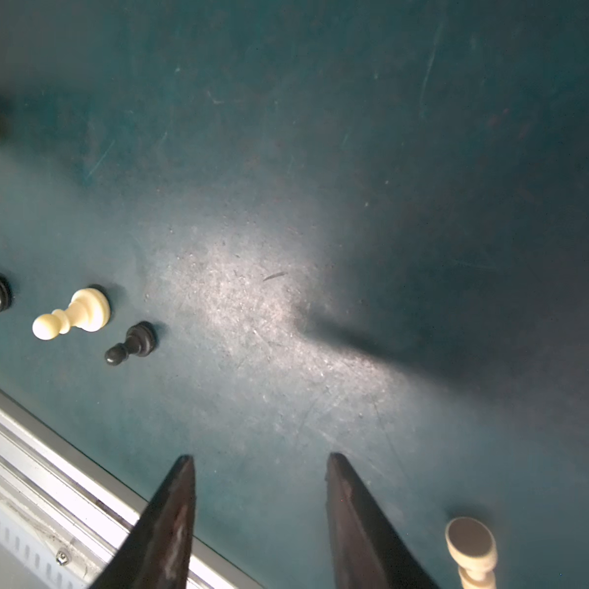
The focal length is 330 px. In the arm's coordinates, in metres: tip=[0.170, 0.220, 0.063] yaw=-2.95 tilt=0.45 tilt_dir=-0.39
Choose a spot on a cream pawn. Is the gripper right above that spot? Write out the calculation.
Cream pawn: pixel (74, 314)
Where the gripper would land: (298, 385)
Gap right in the image ≈ -0.110 m
Gap up in the image ≈ 0.022 m
Image right, in the arm's axes = (cos(yaw), sin(yaw)) = (cos(-2.95), sin(-2.95)) = (-0.982, -0.190)
Image up, in the arm's axes = (-sin(yaw), cos(yaw)) = (0.190, -0.982)
Move = gap right * image right + gap up * image up = -0.110 * (-0.982, -0.190) + 0.022 * (0.190, -0.982) = (0.112, -0.001) m
New position = tip + move = (0.170, 0.220) + (0.112, -0.001) = (0.282, 0.219) m
Distance to move = sqrt(0.112^2 + (-0.001)^2) = 0.112 m
Lined up (within 0.02 m)? 0.112 >= 0.02, so no
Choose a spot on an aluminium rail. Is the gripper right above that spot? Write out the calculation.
Aluminium rail: pixel (2, 408)
Where the gripper would land: (298, 385)
Gap right in the image ≈ -0.212 m
Gap up in the image ≈ -0.059 m
Image right, in the arm's axes = (cos(yaw), sin(yaw)) = (cos(-2.95), sin(-2.95)) = (-0.982, -0.190)
Image up, in the arm's axes = (-sin(yaw), cos(yaw)) = (0.190, -0.982)
Move = gap right * image right + gap up * image up = -0.212 * (-0.982, -0.190) + (-0.059) * (0.190, -0.982) = (0.197, 0.098) m
New position = tip + move = (0.170, 0.220) + (0.197, 0.098) = (0.367, 0.318) m
Distance to move = sqrt(0.197^2 + 0.098^2) = 0.220 m
Lined up (within 0.02 m)? 0.220 >= 0.02, so no
